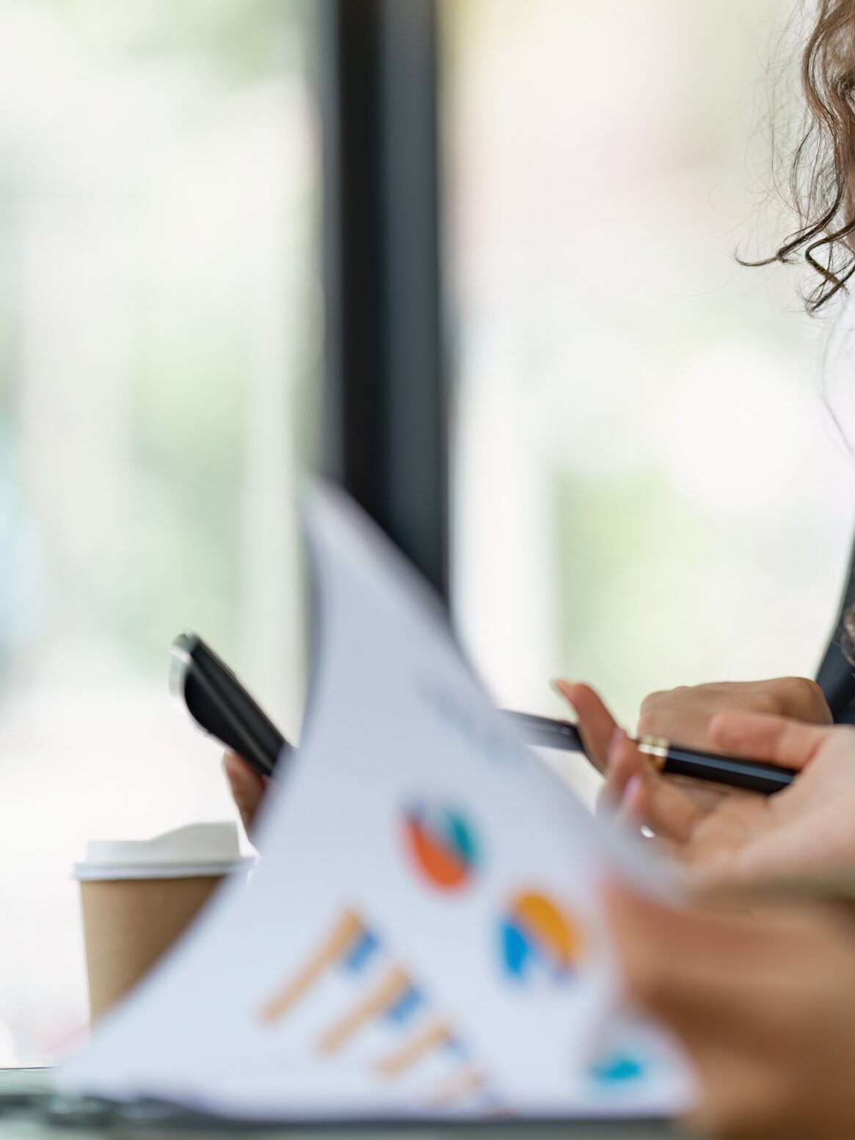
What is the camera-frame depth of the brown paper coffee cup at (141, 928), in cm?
171.4
